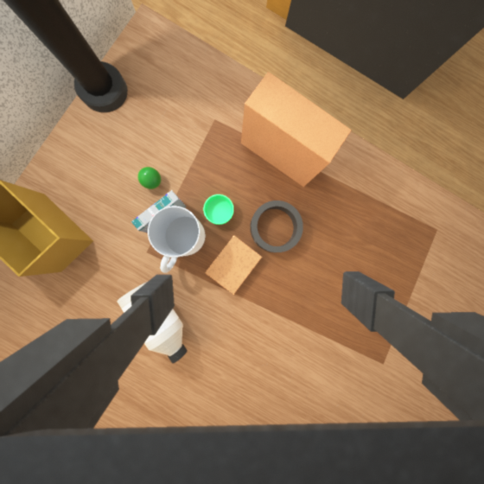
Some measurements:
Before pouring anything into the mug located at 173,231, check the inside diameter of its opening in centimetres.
~7.6 cm.
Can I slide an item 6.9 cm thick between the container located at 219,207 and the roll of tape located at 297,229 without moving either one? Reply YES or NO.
NO.
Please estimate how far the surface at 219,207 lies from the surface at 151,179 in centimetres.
~13.1 cm.
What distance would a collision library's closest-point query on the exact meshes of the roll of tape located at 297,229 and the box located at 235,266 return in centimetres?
~1.3 cm.
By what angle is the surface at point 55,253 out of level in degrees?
~90 degrees.
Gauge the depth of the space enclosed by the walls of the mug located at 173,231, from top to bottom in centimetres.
~7.8 cm.
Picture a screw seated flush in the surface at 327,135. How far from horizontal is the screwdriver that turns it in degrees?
~90 degrees.
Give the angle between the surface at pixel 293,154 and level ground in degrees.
~90 degrees.
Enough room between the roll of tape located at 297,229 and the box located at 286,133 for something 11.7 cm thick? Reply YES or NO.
NO.
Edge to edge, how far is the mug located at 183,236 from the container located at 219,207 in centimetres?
~1.5 cm.
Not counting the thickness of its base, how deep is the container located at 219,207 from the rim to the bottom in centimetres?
~1.8 cm.
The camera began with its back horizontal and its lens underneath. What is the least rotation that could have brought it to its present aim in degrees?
~4 degrees.
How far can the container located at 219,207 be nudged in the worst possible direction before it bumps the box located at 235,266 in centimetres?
~2.9 cm.
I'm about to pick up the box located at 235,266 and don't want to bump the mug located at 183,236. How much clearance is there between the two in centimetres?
~3.6 cm.
